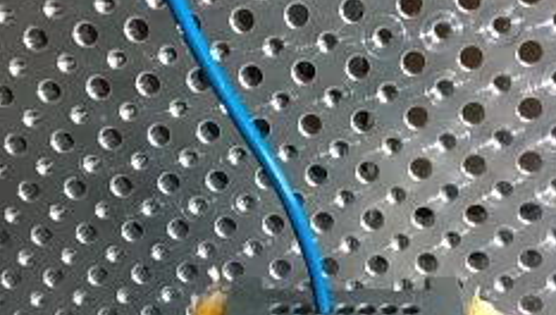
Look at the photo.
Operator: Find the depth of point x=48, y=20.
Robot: 0.280 meters
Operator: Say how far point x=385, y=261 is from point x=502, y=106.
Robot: 0.077 meters
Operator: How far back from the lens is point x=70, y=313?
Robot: 0.325 meters
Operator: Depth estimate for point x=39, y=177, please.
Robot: 0.302 meters
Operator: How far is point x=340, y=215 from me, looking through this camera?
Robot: 0.281 meters
